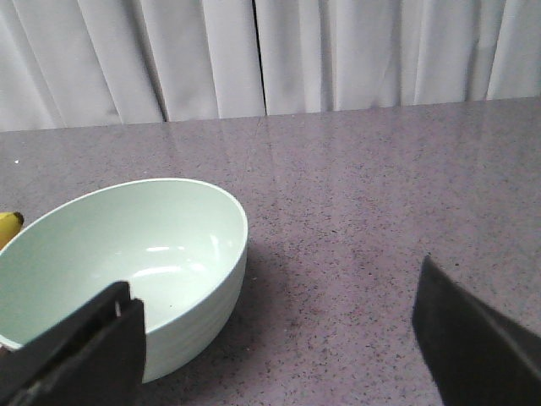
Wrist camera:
Estimate how far from the lens the surface at (298, 73) is. No need to be exact.
roughly 74 cm
which is deeper the surface at (416, 389) or the surface at (101, 192)
the surface at (101, 192)
Is it the surface at (529, 264) or the surface at (451, 309) that's farther from the camera?
the surface at (529, 264)
Calculate the distance from the surface at (451, 309) to the surface at (298, 73). No need to be exact.
roughly 69 cm
camera to the surface at (503, 20) distance pls
No need to be exact.
roughly 66 cm
Estimate depth: the surface at (100, 62). No need to be exact.
roughly 74 cm
